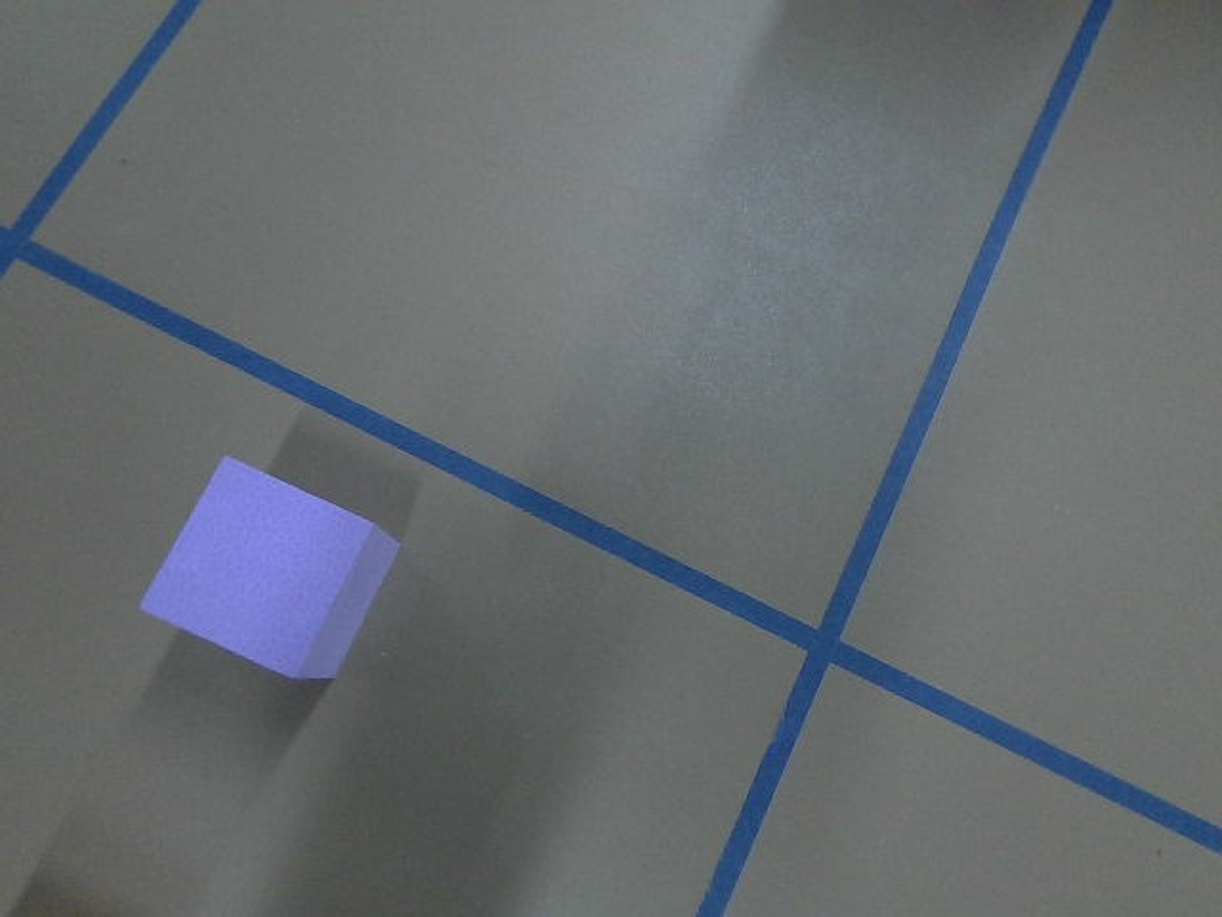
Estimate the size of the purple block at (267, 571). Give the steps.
Actual size: about 7.5 cm
Endpoints: (184, 530), (361, 618)
Size in pixels = sqrt((361 - 184)^2 + (618 - 530)^2) = 198 px
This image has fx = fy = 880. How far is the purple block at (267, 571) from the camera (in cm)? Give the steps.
Depth = focal length * actual size / size in pixels = 880 * 7.5 / 198 = 33.3 cm
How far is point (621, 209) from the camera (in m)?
0.418
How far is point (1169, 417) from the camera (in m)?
0.415
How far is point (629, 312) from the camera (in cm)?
40.7
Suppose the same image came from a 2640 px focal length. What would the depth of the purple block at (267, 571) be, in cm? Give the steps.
Depth = focal length * actual size / size in pixels = 2640 * 7.5 / 198 = 100.0 cm
